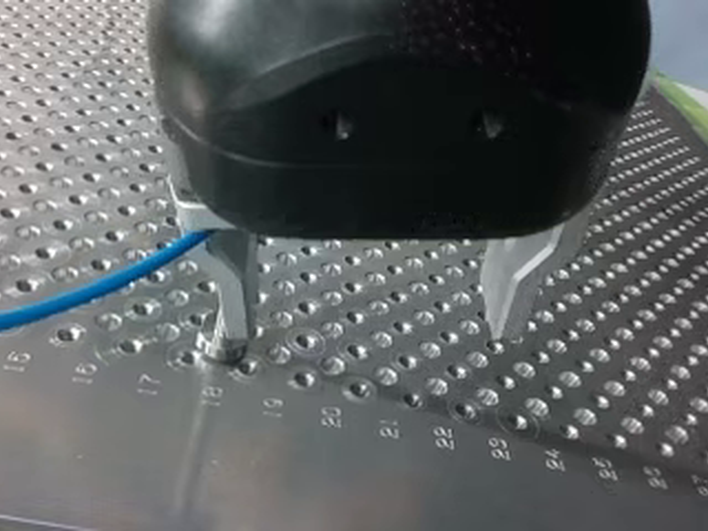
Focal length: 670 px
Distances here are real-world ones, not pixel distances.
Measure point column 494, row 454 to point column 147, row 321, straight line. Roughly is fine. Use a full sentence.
Between point column 494, row 454 and point column 147, row 321, the distance is 0.13 meters.

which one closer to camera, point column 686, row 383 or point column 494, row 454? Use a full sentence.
Of point column 686, row 383 and point column 494, row 454, the lower depth value goes to point column 494, row 454.

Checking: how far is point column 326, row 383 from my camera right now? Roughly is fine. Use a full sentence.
The distance from the camera to point column 326, row 383 is 0.23 meters.

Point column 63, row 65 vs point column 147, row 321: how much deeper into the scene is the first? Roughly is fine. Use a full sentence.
How much farther point column 63, row 65 is than point column 147, row 321 from the camera: 0.15 meters.

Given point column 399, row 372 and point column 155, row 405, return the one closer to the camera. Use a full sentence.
Of the two, point column 399, row 372 and point column 155, row 405, the one nearest the camera is point column 155, row 405.

